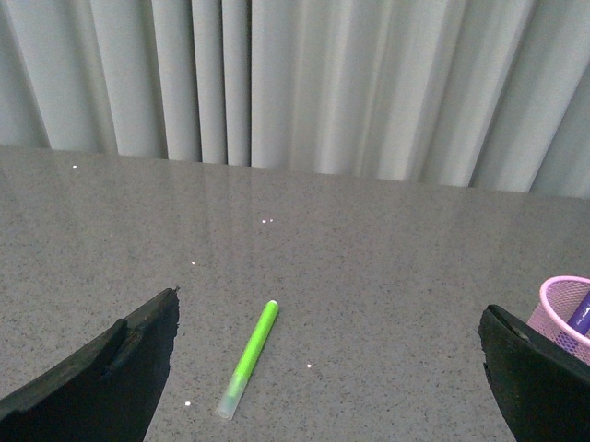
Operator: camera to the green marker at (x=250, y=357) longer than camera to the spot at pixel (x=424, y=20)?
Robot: Nope
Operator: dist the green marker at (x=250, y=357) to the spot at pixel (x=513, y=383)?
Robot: Approx. 11.5 inches
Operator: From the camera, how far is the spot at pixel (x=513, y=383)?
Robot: Approx. 3.4 inches
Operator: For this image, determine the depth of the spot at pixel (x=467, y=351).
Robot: Approx. 14.8 inches
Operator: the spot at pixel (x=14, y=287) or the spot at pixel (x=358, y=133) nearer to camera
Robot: The spot at pixel (x=14, y=287)
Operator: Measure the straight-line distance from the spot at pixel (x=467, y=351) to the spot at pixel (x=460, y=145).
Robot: Approx. 16.7 inches
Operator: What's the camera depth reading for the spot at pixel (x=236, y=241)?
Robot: Approx. 20.4 inches
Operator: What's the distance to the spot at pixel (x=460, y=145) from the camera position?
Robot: Approx. 26.4 inches
